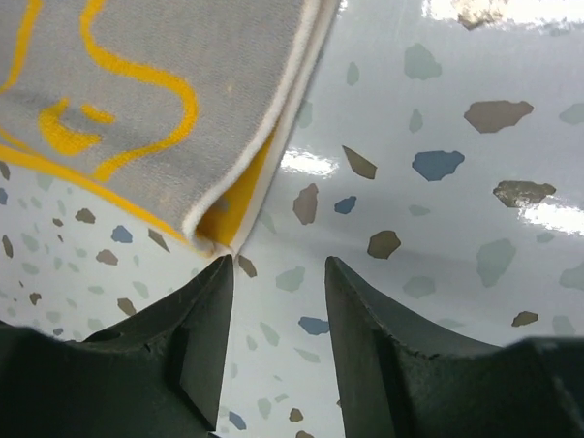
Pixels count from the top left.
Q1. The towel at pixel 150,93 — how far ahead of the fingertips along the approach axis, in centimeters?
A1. About 8.6 centimeters.

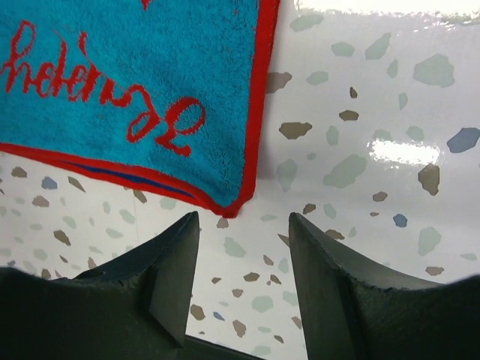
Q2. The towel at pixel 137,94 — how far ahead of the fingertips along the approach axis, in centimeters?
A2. About 8.4 centimeters.

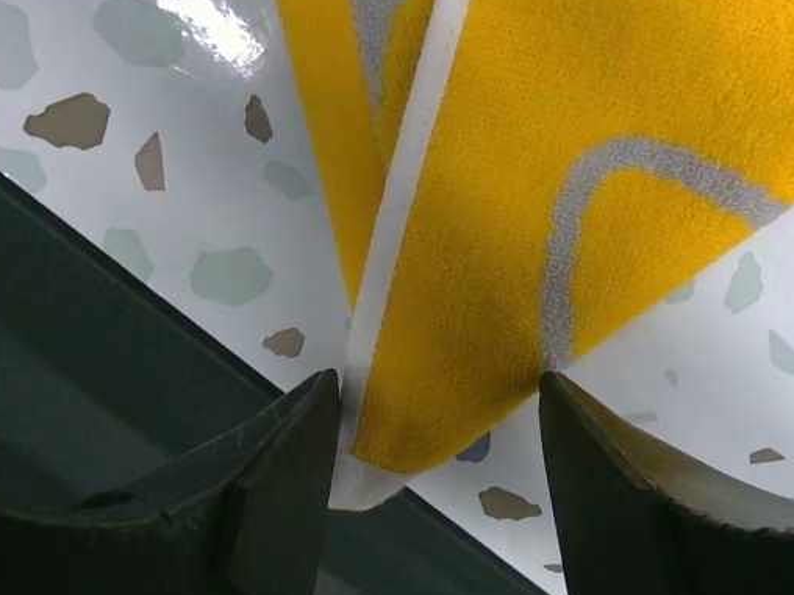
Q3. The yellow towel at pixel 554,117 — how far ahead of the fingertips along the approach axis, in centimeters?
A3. About 3.5 centimeters.

